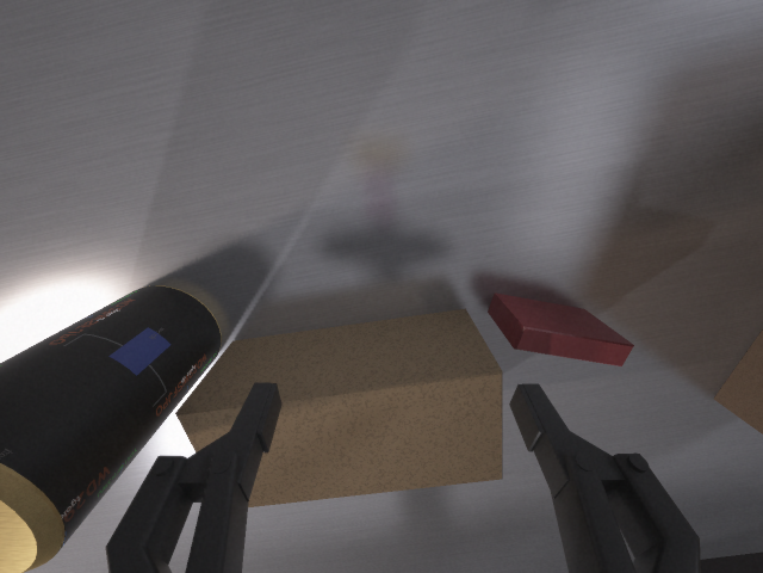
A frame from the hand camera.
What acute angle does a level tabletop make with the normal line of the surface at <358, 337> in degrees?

0°

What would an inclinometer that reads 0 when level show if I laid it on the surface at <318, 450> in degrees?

0°

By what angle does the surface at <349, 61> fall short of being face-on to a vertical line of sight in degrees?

0°

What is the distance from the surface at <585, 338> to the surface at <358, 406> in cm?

12 centimetres

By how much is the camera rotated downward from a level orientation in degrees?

68°

